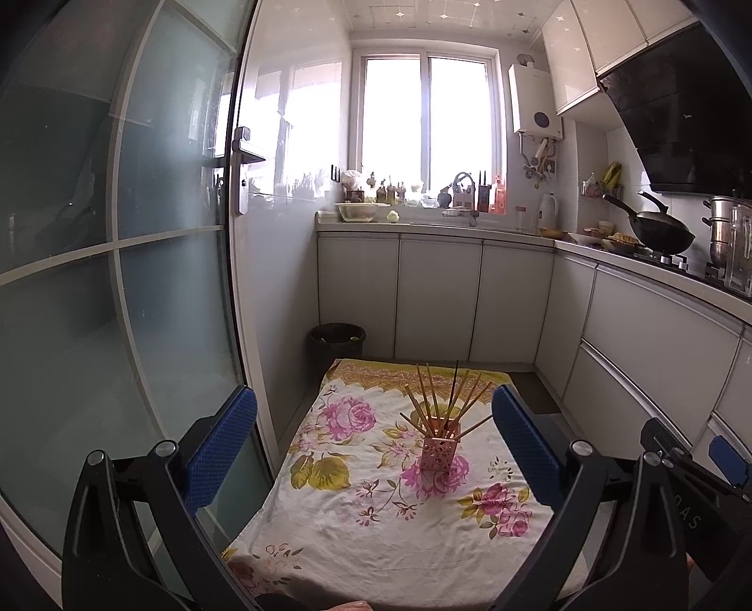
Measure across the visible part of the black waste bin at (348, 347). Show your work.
Physical size ≈ 28.3 cm
Opposite edges: (311, 355), (364, 330)
Size in the image = √((364 − 311)² + (355 − 330)²) = 59 px
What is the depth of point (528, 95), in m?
1.317
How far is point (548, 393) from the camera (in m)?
1.298
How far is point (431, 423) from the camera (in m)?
0.588
